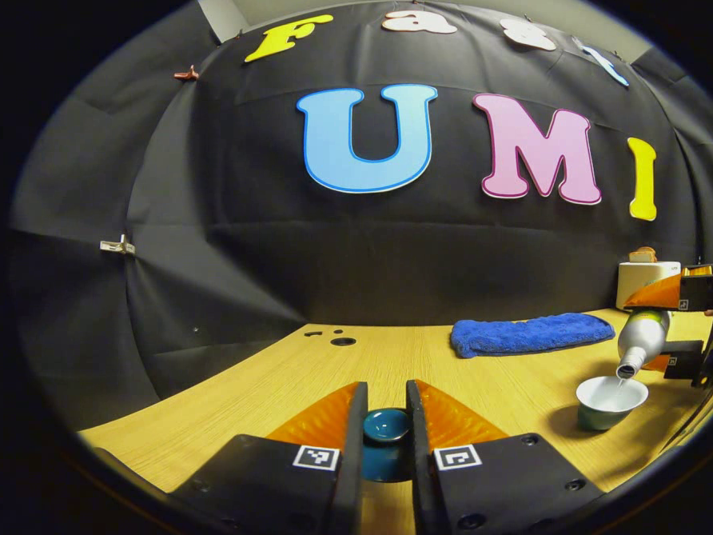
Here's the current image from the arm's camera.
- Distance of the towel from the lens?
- ~16.1 inches.
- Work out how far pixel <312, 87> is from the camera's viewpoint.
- ~19.3 inches.
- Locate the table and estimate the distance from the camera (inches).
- <323, 365>, 15.9 inches
